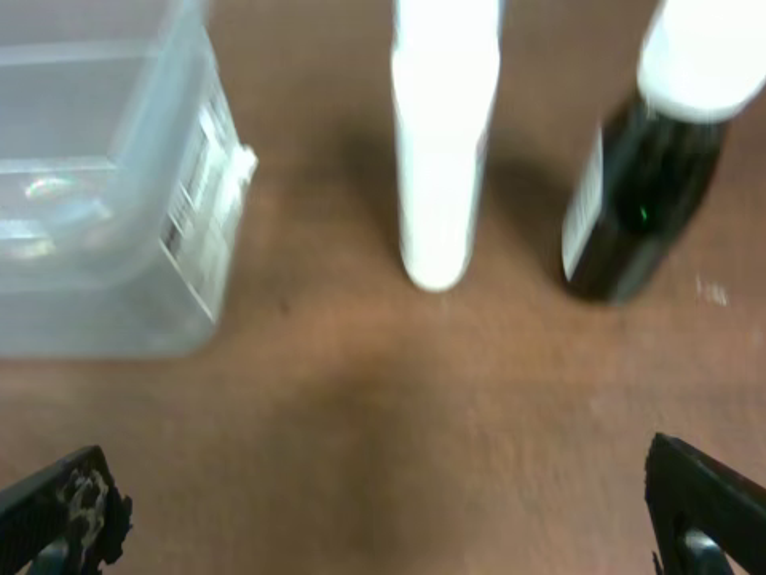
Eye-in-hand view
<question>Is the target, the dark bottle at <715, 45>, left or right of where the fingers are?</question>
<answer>right</answer>
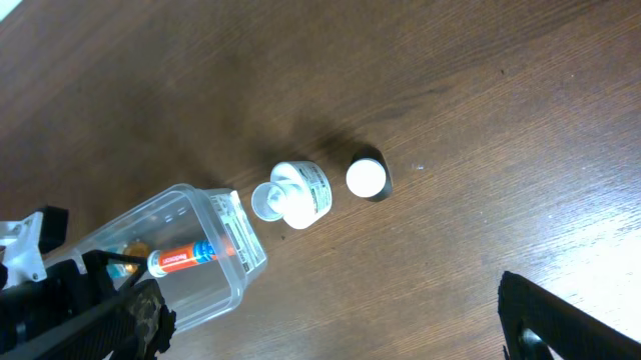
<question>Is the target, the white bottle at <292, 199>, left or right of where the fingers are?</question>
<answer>left</answer>
